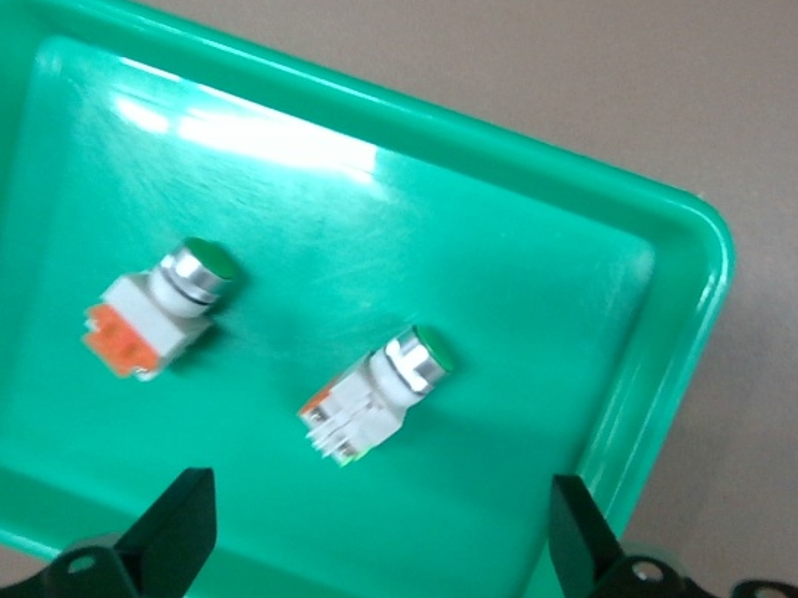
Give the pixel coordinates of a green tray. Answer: (562, 271)
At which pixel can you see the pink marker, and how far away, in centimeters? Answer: I can't tell, because I don't see any pink marker.
